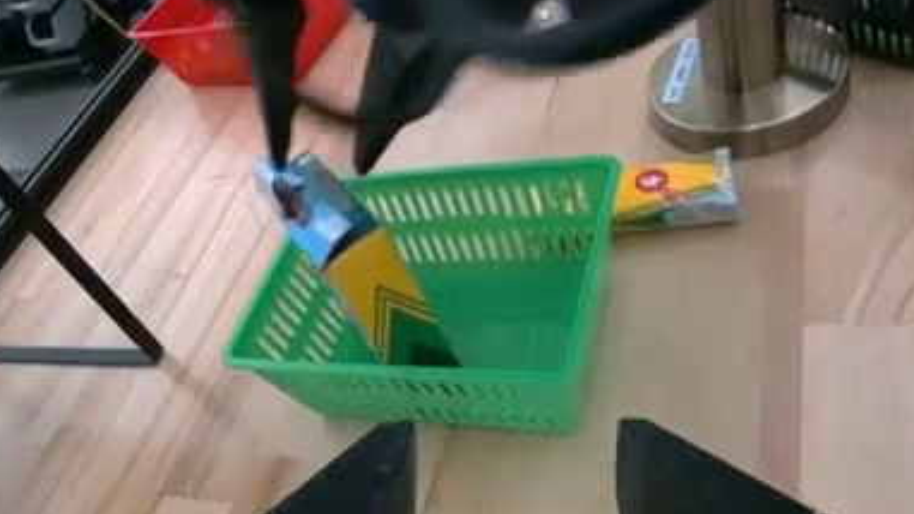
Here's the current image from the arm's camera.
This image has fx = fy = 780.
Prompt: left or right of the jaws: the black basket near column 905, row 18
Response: Right.

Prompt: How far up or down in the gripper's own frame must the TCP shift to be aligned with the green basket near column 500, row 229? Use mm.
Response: 27 mm down.

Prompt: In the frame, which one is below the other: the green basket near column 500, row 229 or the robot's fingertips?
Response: The robot's fingertips.

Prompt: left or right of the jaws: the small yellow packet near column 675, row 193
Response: Right.

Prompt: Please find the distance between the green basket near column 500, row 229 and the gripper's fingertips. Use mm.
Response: Around 263 mm.

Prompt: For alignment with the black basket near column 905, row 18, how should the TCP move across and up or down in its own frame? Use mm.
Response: 199 mm right and 67 mm up.

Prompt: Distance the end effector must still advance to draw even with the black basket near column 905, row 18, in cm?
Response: Around 28.5 cm.

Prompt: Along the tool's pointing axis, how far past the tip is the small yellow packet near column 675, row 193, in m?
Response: Around 0.256 m.

